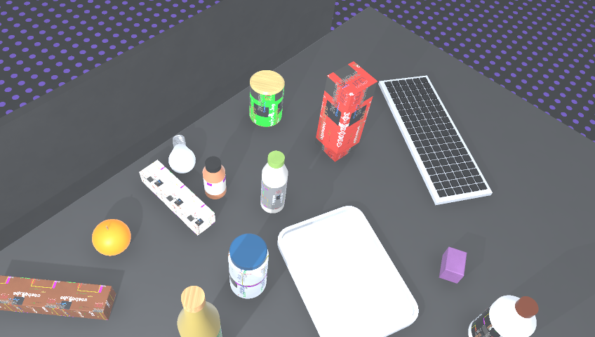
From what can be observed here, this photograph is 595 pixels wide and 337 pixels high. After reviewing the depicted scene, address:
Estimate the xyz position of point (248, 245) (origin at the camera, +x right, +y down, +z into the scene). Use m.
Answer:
(-0.078, 0.123, 0.777)

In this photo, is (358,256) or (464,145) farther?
(464,145)

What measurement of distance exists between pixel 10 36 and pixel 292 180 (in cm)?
173.3

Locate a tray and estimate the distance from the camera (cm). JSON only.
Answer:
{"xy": [346, 276], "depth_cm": 90.0}

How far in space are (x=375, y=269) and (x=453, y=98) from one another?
52.4 centimetres

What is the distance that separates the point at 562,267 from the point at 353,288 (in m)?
0.424

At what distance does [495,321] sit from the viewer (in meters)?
0.767

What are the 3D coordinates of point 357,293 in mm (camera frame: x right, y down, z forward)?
(109, 227, 882)

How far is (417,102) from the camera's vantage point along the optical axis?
1164 millimetres

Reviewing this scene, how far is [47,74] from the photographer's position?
78.16 inches

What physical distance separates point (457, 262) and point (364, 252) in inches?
6.75

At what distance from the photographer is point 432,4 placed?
8.188 ft

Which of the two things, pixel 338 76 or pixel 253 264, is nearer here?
pixel 253 264

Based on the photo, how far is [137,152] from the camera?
3.974 feet

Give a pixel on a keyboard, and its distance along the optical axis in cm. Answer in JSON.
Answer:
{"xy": [433, 140], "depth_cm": 109.4}

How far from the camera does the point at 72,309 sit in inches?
31.02

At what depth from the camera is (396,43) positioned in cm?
130.7

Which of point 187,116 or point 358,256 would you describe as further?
point 187,116

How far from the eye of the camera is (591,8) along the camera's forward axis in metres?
2.597
